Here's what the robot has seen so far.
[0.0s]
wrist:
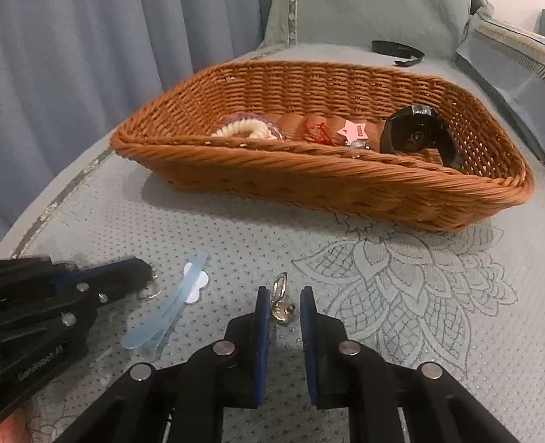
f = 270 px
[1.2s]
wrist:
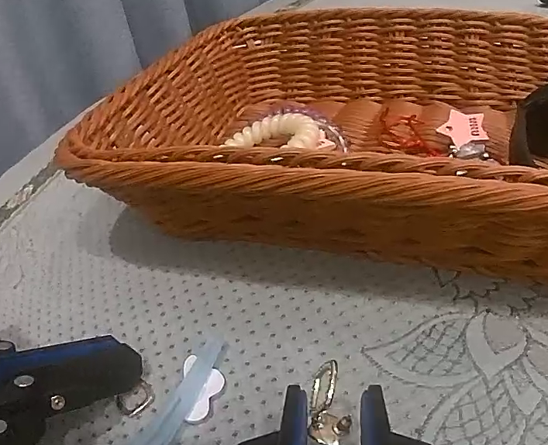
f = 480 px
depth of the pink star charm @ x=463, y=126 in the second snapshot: 197 mm
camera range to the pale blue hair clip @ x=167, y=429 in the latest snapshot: 151 mm
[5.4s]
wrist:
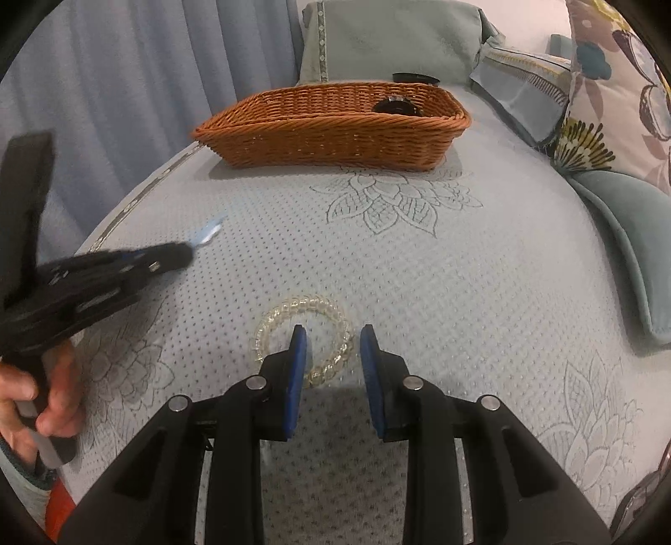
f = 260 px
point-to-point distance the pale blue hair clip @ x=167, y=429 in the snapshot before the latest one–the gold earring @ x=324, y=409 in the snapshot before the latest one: 58 mm
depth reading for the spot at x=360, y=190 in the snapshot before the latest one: 135 mm
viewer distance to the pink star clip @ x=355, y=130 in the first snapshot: 189 mm
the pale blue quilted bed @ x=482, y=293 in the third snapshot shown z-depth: 135 mm
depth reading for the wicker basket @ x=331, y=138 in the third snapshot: 210 mm
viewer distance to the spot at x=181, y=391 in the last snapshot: 116 mm
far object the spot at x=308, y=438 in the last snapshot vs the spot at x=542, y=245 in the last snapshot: the spot at x=542, y=245 in the last snapshot
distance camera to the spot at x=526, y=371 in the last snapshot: 102 mm
